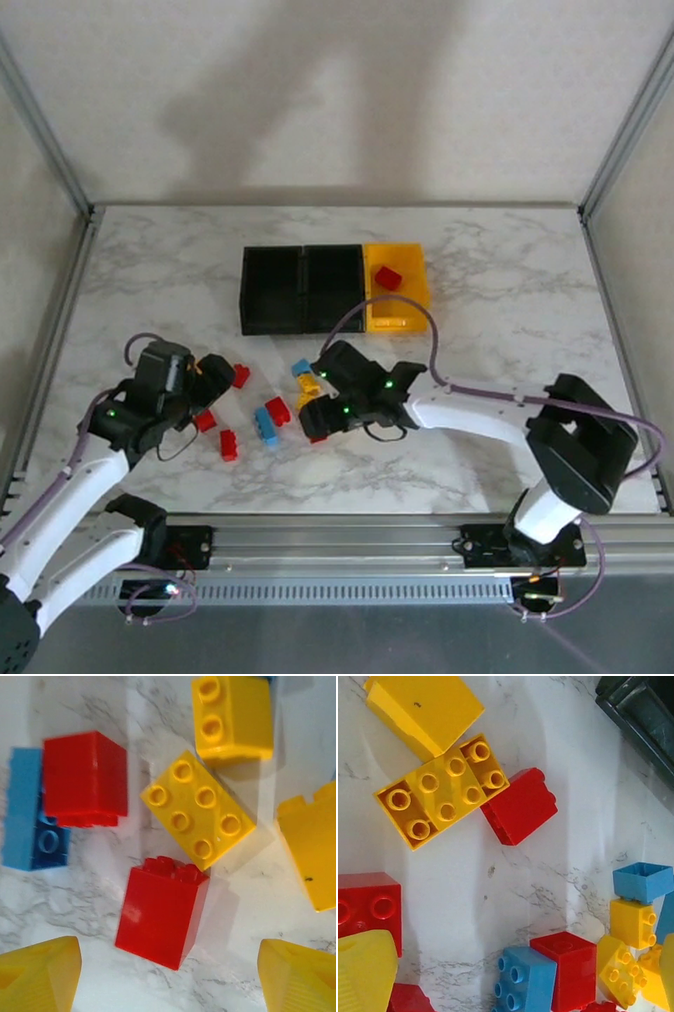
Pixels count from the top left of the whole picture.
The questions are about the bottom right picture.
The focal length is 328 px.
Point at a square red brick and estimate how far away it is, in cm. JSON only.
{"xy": [566, 966], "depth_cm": 19.7}
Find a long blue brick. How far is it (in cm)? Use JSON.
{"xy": [522, 994], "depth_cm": 18.5}
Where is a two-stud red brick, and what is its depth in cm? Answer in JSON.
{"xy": [358, 910], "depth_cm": 12.6}
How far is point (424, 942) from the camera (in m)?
0.18
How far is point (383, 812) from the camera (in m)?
0.16
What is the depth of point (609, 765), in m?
0.25
